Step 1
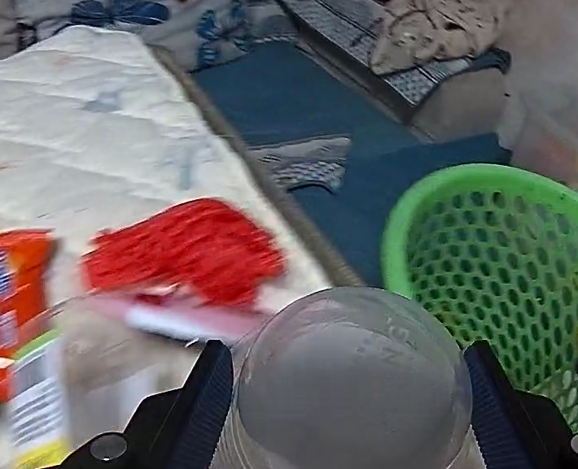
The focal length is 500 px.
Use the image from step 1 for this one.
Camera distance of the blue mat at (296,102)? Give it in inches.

about 42.3 in

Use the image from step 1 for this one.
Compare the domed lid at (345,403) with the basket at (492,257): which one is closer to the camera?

the domed lid

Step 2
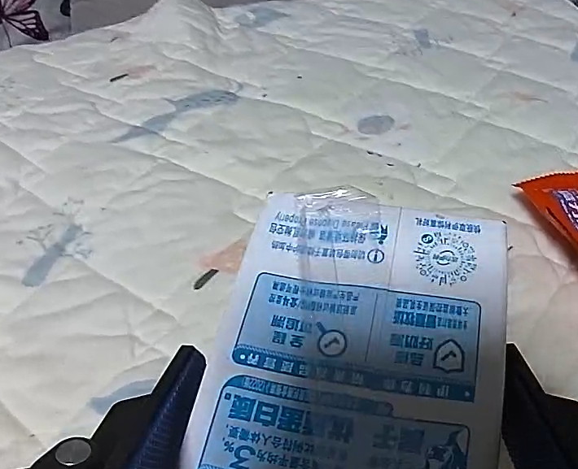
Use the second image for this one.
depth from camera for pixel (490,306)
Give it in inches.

about 4.1 in

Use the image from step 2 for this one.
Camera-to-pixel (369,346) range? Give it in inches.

about 4.0 in

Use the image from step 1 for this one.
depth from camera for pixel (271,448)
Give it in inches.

about 4.4 in

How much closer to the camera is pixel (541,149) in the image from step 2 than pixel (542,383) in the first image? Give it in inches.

7.2 in

